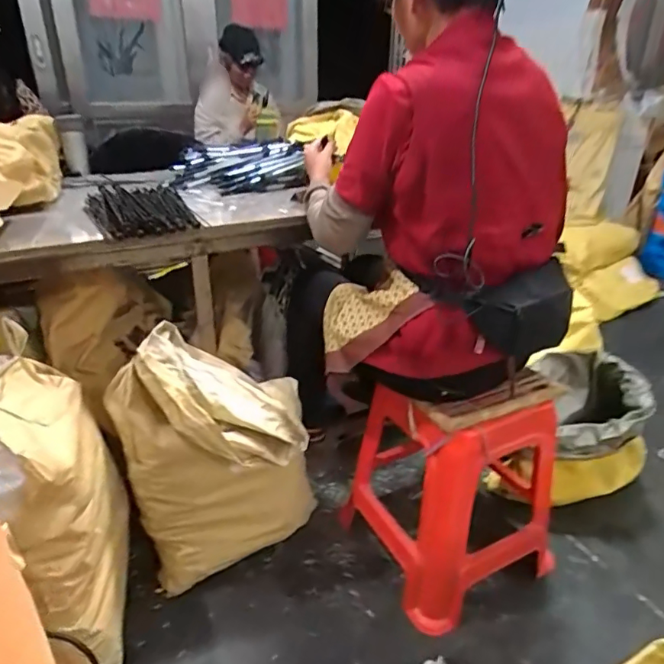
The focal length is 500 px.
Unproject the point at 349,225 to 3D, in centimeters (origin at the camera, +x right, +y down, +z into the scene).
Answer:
(3.1, -19.3, 91.0)

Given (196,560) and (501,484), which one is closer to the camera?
(196,560)

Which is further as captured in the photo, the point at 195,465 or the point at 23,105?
the point at 23,105

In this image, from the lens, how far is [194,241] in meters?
1.045

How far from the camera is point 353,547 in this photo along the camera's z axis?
127.5 cm

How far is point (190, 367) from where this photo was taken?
100.7cm

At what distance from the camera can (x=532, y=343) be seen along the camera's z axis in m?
0.926

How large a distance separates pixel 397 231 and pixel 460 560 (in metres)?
0.700

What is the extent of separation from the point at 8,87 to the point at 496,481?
221.0cm

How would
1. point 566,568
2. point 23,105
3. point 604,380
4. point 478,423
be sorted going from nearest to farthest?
point 478,423, point 566,568, point 604,380, point 23,105

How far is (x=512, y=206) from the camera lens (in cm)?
76.5

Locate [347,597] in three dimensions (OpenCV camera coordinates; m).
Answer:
(0.036, 0.612, 1.151)

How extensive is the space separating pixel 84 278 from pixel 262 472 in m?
0.595

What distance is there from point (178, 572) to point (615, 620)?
1026mm

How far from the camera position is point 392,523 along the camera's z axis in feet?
3.774

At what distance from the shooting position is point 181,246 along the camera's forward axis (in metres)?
1.038

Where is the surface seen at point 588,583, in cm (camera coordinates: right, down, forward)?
(62.4, 61.3, 122.1)

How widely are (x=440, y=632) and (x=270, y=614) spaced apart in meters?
0.372

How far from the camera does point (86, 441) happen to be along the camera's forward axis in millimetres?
935

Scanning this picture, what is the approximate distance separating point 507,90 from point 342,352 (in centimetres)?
55.3

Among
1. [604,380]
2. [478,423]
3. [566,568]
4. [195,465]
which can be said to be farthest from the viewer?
[604,380]

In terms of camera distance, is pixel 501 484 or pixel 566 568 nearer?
pixel 566 568

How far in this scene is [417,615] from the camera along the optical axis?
110.0 cm
